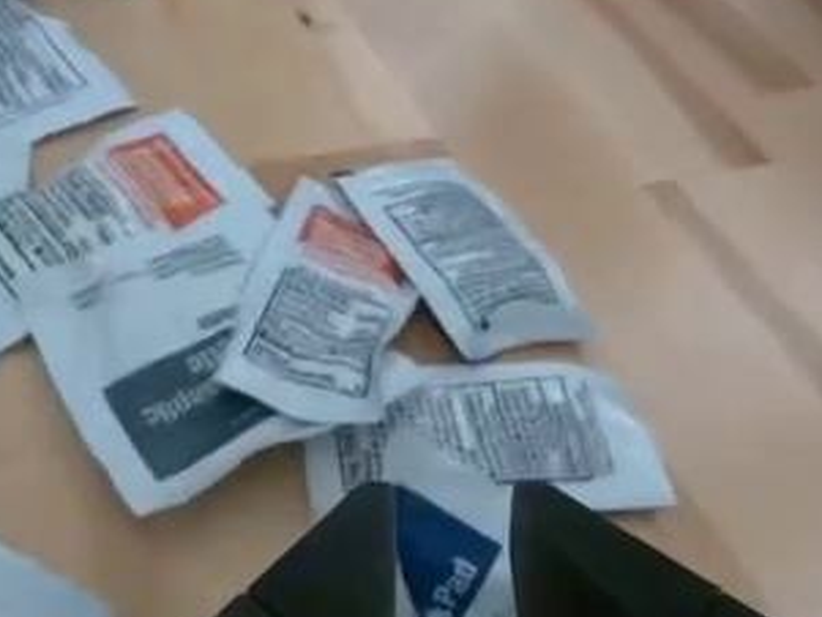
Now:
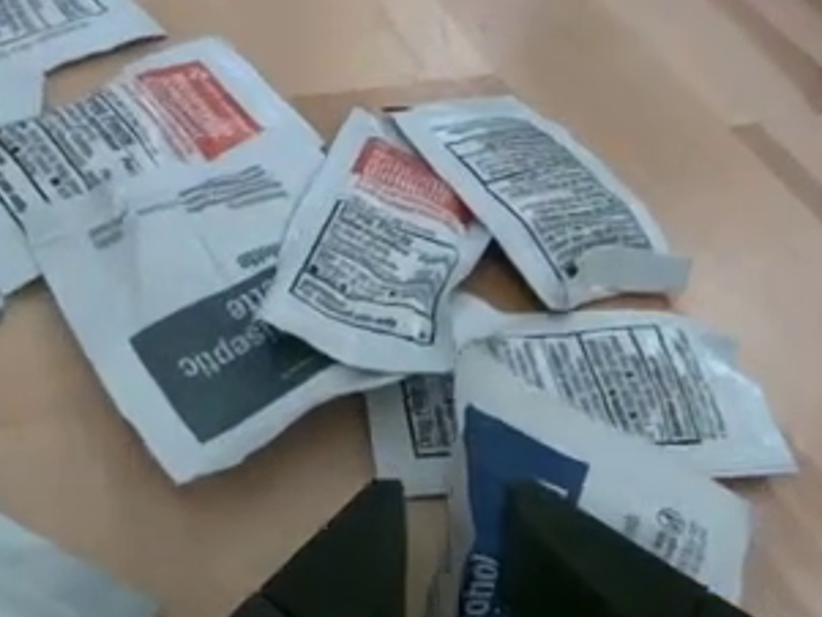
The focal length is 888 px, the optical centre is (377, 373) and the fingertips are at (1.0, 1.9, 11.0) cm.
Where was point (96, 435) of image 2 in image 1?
[72, 471]
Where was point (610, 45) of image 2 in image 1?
[543, 106]
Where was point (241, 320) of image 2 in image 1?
[199, 375]
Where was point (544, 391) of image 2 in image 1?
[459, 438]
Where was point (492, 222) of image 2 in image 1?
[421, 281]
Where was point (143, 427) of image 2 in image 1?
[110, 466]
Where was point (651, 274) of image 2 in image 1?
[558, 326]
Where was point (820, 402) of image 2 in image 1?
[702, 441]
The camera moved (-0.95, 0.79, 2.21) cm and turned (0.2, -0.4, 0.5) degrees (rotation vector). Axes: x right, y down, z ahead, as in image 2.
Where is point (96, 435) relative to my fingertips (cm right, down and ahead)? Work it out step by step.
Match in image 1: (72, 471)
Lens distortion: small
Corrected for the turn = (72, 471) rotated by (-0.2, 0.4, -0.5) degrees = (80, 477)
Disparity in y = 477 − 435 = 42 px
Pixels from centre = 477 − 373 = 104 px
Depth = (focal length × move down − pixels from centre × move ahead) ÷ disparity = (888 × 0.79 − 104 × 2.21) ÷ 42 = (701.52 − 229.84) ÷ 42 = 471.68 ÷ 42 = 11.2 cm
Right of the camera = (x − centre x) × depth ÷ focal length = (96 − 377) × 11.2 ÷ 888 = -3.5 cm
Down from the camera = (y − centre y) × depth ÷ focal length = (435 − 373) × 11.2 ÷ 888 = 0.8 cm
Offset = (right, down, depth) − fingertips = (-3.5, 0.8, 11.2) − (1.0, 1.9, 11.0) = (-4.5, -1.1, 0.2) cm
If I closed now, would that point be between the fingertips? maybe
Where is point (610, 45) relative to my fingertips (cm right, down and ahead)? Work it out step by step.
Match in image 1: (543, 106)
Lens distortion: small
Corrected for the turn = (543, 106) rotated by (-0.2, 0.4, -0.5) degrees = (547, 108)
Disparity in x = 547 − 610 = -63 px
Pixels from centre = 547 − 377 = 170 px
Depth = (focal length × move right − pixels from centre × move ahead) ÷ disparity = (888 × (-0.95) − 170 × 2.21) ÷ (-63) = (-843.6 − 375.7) ÷ (-63) = -1219.3 ÷ (-63) = 19.4 cm
Right of the camera = (x − centre x) × depth ÷ focal length = (610 − 377) × 19.4 ÷ 888 = 5.1 cm
Down from the camera = (y − centre y) × depth ÷ focal length = (45 − 373) × 19.4 ÷ 888 = -7.2 cm
Offset = (right, down, depth) − fingertips = (5.1, -7.2, 19.4) − (1.0, 1.9, 11.0) = (4.1, -9.1, 8.4) cm
If I closed now, would that point be between the fingertips? no
